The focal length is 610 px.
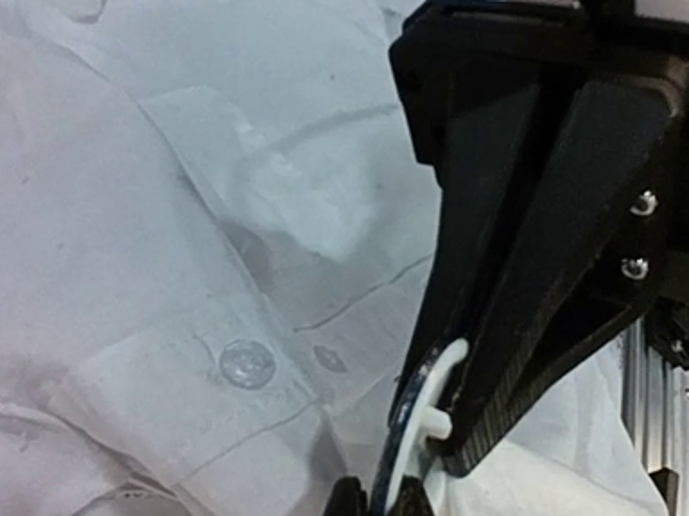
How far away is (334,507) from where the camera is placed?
0.276ft

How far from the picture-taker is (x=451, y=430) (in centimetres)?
10.2

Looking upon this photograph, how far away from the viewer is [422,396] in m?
0.100

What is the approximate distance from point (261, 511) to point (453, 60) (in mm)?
147

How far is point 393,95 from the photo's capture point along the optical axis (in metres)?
0.399

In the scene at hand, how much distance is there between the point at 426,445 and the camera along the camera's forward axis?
4.03 inches

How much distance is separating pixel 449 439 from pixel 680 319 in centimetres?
51.0

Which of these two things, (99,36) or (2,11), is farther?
(99,36)

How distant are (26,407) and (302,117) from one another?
0.220 metres

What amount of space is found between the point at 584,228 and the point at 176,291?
0.184 meters

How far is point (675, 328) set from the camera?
0.510m

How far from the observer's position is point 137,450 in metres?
0.190

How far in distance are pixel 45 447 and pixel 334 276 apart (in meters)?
0.158

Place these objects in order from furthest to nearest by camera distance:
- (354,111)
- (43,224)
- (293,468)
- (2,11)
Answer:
1. (354,111)
2. (2,11)
3. (43,224)
4. (293,468)

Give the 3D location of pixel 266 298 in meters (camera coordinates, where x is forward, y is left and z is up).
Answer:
(0.273, 0.035, -0.018)

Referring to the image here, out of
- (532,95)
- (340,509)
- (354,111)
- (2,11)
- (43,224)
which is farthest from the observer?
(354,111)

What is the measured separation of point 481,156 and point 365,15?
1.155ft

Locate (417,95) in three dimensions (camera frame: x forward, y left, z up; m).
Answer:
(0.147, -0.018, 0.040)

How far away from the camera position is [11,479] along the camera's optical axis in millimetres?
182

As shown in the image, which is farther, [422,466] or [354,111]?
[354,111]

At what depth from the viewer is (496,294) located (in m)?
0.105

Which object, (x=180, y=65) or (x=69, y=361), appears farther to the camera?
(x=180, y=65)

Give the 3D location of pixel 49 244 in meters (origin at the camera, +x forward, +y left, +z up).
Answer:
(0.226, 0.118, 0.003)
